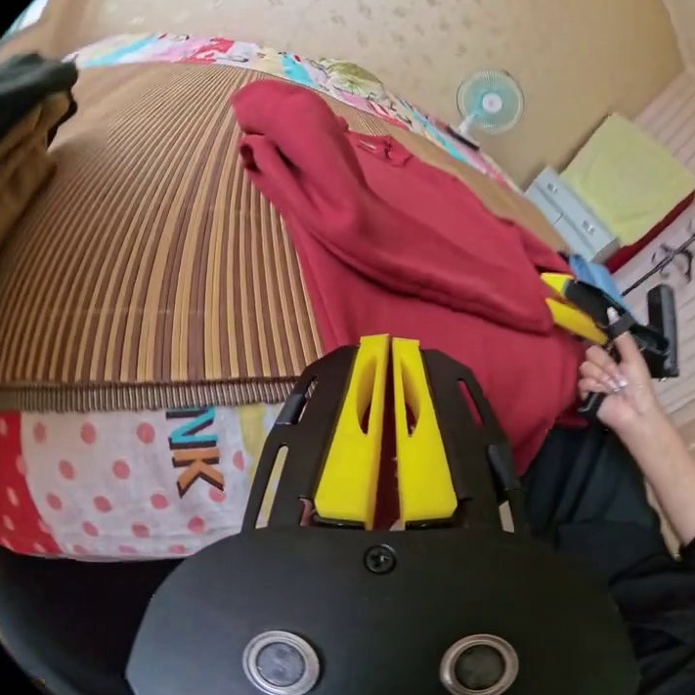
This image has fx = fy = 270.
**Question:** Estimate how far from the lens pixel column 376, row 133 is.
a. 330.1 cm
b. 57.5 cm
c. 184.4 cm
d. 103.0 cm
**Answer:** b. 57.5 cm

**Question:** how far away is pixel column 363, row 274 from the camera in this shot
a. 40.6 cm
b. 22.5 cm
**Answer:** b. 22.5 cm

**Question:** What's the depth of pixel column 506, row 384 in this frame?
a. 11.3 cm
b. 23.0 cm
c. 5.6 cm
**Answer:** b. 23.0 cm

**Question:** Is the camera closer to pixel column 244, row 205 than to pixel column 568, row 359?
a. Yes
b. No
**Answer:** a. Yes

**Question:** Distance from camera: which is greater, pixel column 433, row 441 or pixel column 209, row 215?
a. pixel column 433, row 441
b. pixel column 209, row 215
**Answer:** b. pixel column 209, row 215

**Question:** Between pixel column 568, row 359 and pixel column 433, row 441, what's the distance?
a. 35.9 cm
b. 21.9 cm
**Answer:** a. 35.9 cm

**Question:** Report the point-to-point distance between pixel column 363, row 274 and pixel column 376, row 133.
a. 17.9 cm
b. 59.8 cm
c. 32.7 cm
**Answer:** b. 59.8 cm

